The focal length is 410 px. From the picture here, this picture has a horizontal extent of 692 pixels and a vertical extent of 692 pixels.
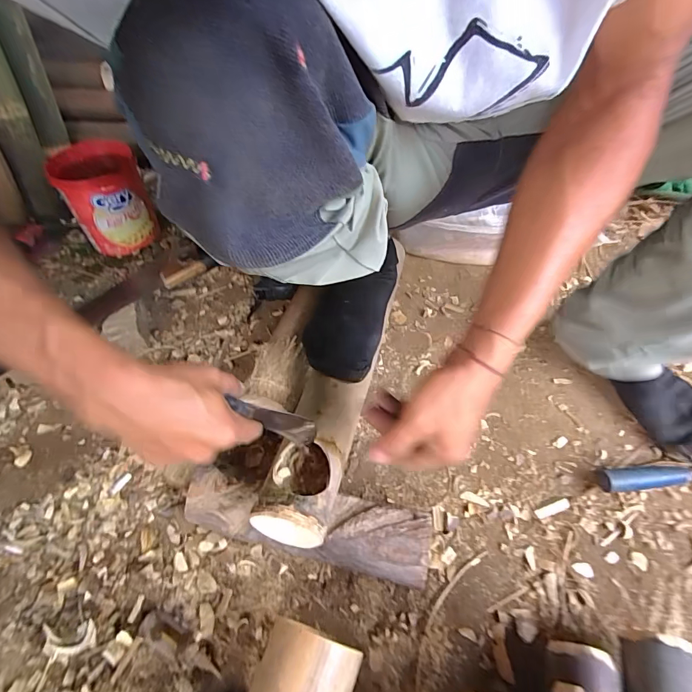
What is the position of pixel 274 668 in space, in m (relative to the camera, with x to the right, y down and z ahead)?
(-0.058, 0.261, 0.330)

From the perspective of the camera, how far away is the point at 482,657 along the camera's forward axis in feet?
1.290

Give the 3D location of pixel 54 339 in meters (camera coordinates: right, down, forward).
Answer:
(-0.192, -0.005, 0.269)

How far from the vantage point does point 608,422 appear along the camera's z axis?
1.754ft

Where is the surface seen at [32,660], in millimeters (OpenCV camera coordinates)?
(-309, 310, 402)

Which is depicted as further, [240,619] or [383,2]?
[240,619]

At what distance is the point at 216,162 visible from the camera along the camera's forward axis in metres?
0.191

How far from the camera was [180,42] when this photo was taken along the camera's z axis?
0.567ft

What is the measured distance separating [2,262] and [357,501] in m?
0.386

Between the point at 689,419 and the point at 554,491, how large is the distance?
188 millimetres

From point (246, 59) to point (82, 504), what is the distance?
1.764 ft

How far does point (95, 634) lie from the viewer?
416mm

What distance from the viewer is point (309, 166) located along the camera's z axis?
0.213 m

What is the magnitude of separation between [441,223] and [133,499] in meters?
0.610

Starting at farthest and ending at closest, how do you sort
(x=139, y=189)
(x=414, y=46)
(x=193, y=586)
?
(x=139, y=189) > (x=193, y=586) > (x=414, y=46)

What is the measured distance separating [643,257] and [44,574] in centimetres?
75.6

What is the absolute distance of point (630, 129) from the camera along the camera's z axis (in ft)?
0.930

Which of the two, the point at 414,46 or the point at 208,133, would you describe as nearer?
the point at 208,133

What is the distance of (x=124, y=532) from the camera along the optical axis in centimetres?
48.1

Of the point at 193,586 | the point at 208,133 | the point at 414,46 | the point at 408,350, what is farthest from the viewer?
the point at 408,350

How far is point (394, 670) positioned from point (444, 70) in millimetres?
496

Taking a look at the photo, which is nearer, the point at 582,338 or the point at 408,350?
the point at 582,338

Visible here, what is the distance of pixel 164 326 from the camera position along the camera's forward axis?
674mm
